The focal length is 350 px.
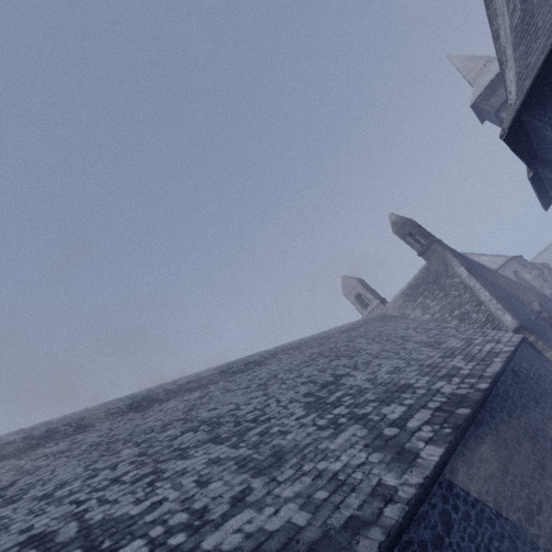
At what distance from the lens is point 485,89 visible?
1036 inches

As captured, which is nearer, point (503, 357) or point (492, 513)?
point (492, 513)

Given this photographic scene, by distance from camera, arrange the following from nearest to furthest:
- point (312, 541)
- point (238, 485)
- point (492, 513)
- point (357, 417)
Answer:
point (312, 541) → point (238, 485) → point (492, 513) → point (357, 417)

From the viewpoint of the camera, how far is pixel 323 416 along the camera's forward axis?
838 centimetres

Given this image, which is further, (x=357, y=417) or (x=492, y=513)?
(x=357, y=417)

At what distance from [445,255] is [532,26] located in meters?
15.3

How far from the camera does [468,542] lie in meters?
5.27

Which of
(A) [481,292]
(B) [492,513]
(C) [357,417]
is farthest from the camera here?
(A) [481,292]

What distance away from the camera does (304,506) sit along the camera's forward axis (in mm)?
5018

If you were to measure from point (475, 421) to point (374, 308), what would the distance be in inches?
727

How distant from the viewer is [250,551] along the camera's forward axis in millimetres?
4167

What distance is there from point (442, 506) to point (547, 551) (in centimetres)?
224

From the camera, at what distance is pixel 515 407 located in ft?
32.6

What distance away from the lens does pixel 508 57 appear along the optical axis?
9969 mm

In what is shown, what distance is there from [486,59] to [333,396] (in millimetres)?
28756

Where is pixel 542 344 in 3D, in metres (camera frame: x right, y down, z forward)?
(10.84, 2.88, 15.33)

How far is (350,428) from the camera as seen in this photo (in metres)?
7.57

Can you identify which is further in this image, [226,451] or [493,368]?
[493,368]

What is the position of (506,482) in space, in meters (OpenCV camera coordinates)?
(4.42, 4.03, 7.01)

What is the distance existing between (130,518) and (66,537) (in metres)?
0.88

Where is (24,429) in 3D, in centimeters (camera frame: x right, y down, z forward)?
(-675, 414, 861)

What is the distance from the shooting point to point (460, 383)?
1000 cm

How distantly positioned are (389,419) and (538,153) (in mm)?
12082
